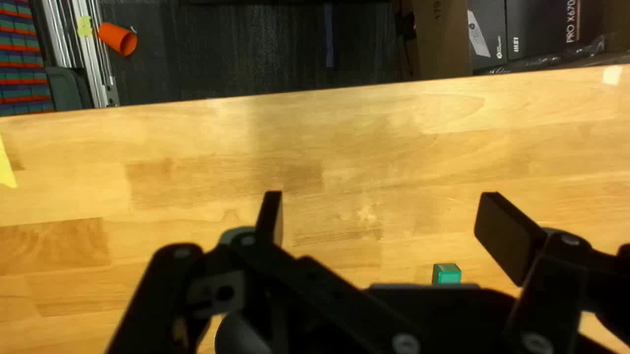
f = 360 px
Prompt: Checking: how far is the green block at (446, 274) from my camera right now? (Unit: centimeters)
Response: I'd say 53.3 cm.

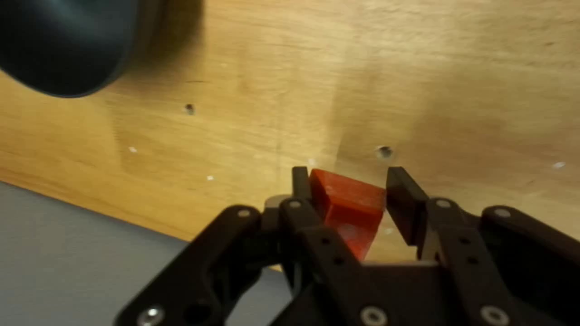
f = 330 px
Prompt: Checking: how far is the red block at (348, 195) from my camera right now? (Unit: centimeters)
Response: I'd say 15.3 cm.

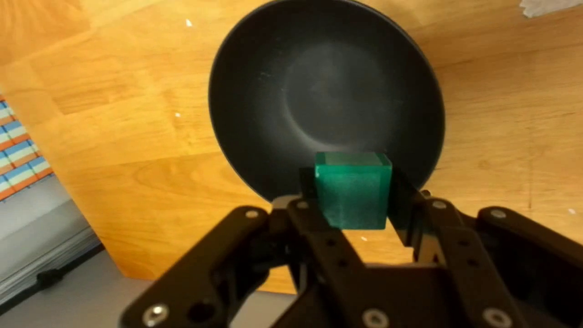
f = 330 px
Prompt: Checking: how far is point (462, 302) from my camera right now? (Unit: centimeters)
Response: I'd say 7.3 cm.

